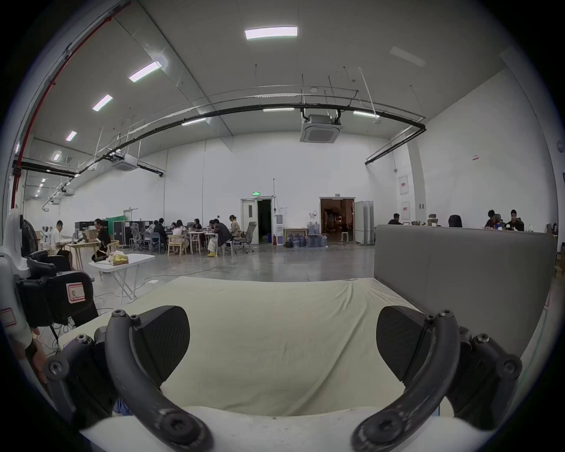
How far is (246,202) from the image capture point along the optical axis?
24.583 ft

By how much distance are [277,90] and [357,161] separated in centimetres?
502.0

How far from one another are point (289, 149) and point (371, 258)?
5.878 m

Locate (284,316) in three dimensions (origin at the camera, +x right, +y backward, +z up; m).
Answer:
(0.013, -0.905, -0.540)

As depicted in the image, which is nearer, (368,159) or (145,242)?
(145,242)

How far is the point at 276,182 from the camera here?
739.4cm

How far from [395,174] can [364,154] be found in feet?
6.512

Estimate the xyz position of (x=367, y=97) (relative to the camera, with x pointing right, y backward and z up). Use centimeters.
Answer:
(289.4, -407.4, 434.3)

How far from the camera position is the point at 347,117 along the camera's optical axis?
19.146ft

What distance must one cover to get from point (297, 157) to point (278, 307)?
736.2cm

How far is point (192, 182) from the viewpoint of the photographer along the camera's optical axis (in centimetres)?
748.8

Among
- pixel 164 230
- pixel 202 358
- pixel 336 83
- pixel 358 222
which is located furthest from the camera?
pixel 358 222

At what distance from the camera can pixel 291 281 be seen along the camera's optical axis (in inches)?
116.12

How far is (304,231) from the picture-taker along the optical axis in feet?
22.760

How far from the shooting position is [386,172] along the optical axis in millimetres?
7179

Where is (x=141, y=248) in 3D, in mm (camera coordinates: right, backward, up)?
(-5884, -5338, -945)

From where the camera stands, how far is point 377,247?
1.377m

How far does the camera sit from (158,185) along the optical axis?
24.736 ft

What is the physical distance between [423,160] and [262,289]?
876.2 centimetres

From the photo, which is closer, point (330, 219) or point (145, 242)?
point (145, 242)

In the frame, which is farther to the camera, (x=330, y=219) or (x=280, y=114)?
(x=330, y=219)

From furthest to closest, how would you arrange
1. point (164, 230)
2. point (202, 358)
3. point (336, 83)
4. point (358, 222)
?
point (358, 222) → point (164, 230) → point (336, 83) → point (202, 358)

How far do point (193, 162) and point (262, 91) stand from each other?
204.37 inches
